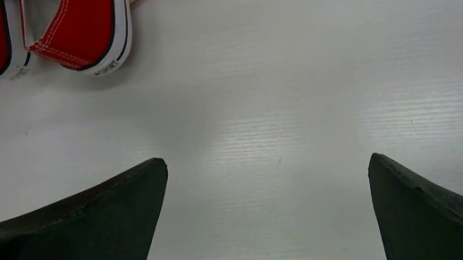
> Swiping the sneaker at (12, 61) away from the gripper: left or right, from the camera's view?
left
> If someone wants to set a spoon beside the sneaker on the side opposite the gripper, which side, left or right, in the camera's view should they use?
left
